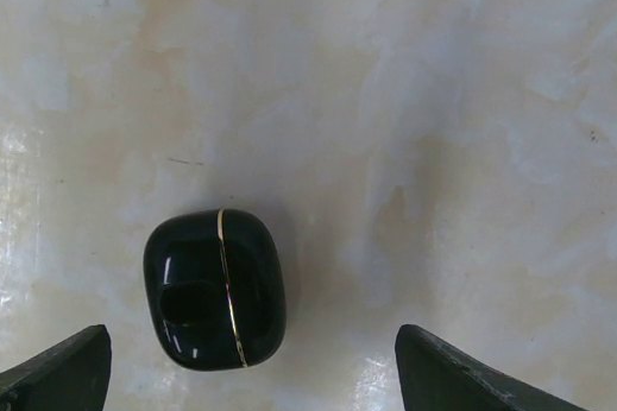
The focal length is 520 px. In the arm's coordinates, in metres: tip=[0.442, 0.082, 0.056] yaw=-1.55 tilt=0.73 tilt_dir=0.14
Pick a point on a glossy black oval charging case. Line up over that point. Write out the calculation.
Glossy black oval charging case: pixel (212, 264)
Where the gripper would land: (258, 323)
Error right in the image ≈ -0.015 m
Error up in the image ≈ 0.018 m
Image right, in the arm's axes = (cos(yaw), sin(yaw)) = (cos(-1.55), sin(-1.55)) = (0.021, -1.000)
Image up, in the arm's axes = (-sin(yaw), cos(yaw)) = (1.000, 0.021)
Move = error right × image right + error up × image up = -0.015 × (0.021, -1.000) + 0.018 × (1.000, 0.021) = (0.018, 0.015) m
New position = tip + move = (0.442, 0.082) + (0.018, 0.015) = (0.460, 0.097) m
Length of the move = √(0.018² + 0.015²) = 0.023 m
Lined up to begin with (within 0.02 m)? 0.023 ≥ 0.02, so no
